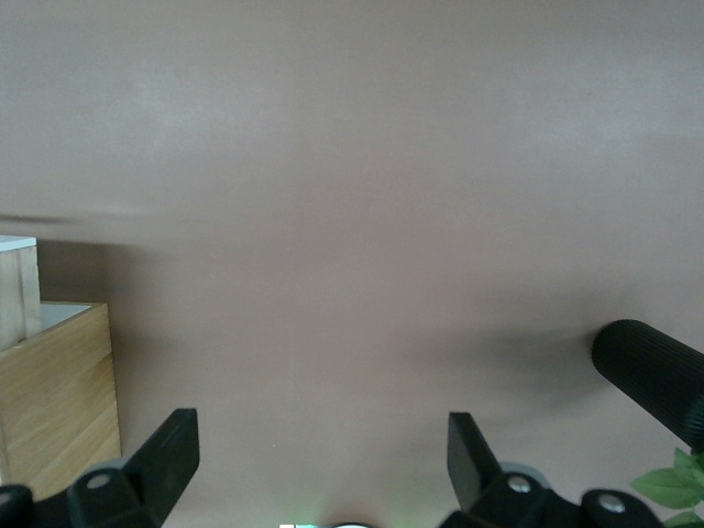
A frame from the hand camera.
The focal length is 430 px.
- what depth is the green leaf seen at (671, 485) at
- About 44.8cm.
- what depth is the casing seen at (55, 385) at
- About 50.7cm.
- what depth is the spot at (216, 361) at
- About 62.7cm.
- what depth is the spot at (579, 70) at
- About 54.1cm.
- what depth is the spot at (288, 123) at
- About 55.5cm.
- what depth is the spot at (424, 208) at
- About 57.8cm.
